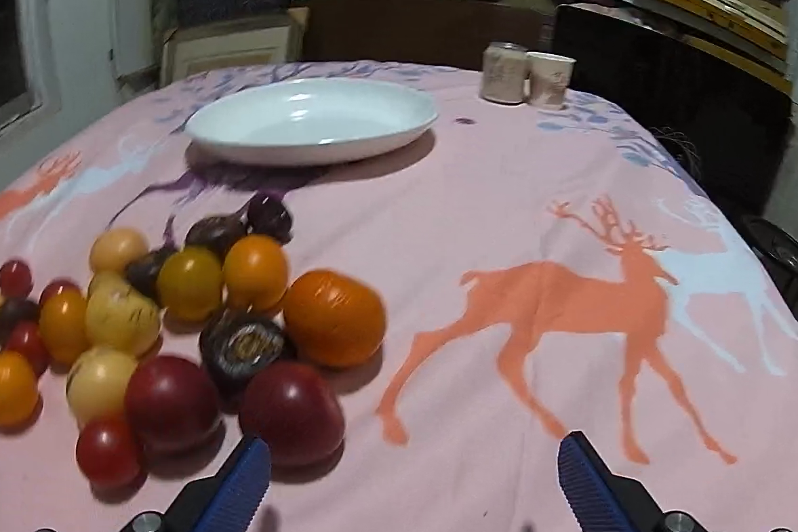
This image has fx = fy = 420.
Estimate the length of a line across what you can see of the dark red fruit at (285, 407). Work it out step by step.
Actual span: about 3.9 cm
Edge pixels: (254, 376), (332, 454)
Span in pixels = sqrt((332 - 254)^2 + (454 - 376)^2) = 110 px
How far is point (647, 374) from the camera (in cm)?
19.4
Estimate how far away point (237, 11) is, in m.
1.214
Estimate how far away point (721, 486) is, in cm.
14.2
